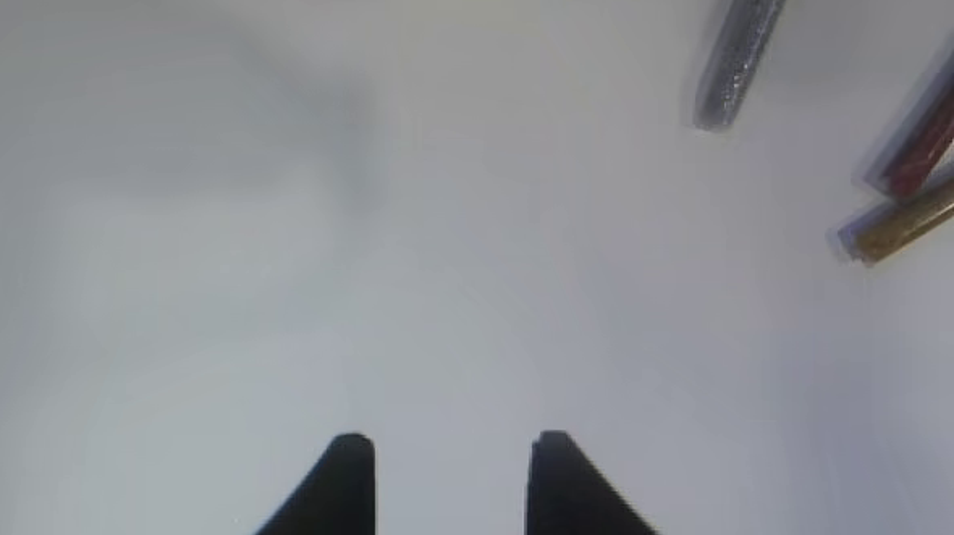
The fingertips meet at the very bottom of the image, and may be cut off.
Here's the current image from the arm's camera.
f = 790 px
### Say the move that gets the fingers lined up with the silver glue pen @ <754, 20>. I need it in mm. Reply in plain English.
In the wrist camera view, aligning the jaws with the silver glue pen @ <754, 20> takes a move of 124 millimeters to the right and 57 millimeters up.

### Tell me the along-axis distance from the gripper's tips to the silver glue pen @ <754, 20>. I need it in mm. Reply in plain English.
Moving straight along its axis, the tool tip reaches the level of the silver glue pen @ <754, 20> after 242 millimeters.

